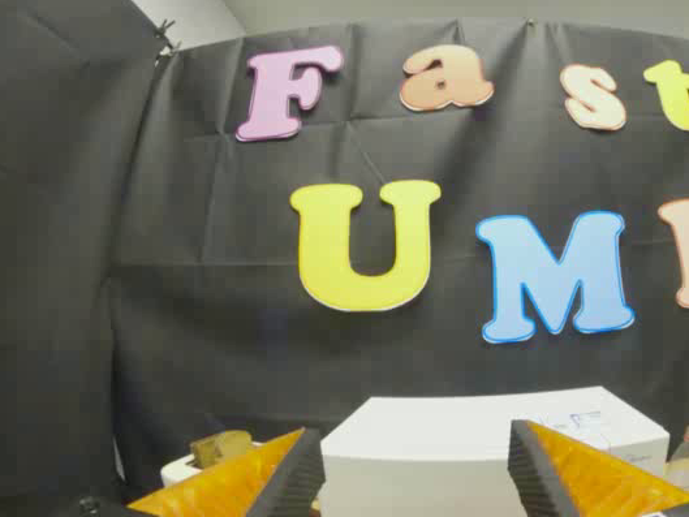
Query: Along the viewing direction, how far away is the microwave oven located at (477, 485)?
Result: 39.9 cm
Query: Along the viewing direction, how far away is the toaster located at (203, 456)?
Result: 57.3 cm
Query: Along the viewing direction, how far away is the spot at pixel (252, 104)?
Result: 110.5 cm
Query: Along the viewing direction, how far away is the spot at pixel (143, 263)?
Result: 97.2 cm
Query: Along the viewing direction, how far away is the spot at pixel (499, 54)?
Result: 103.8 cm
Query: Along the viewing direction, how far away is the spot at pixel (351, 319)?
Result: 91.7 cm
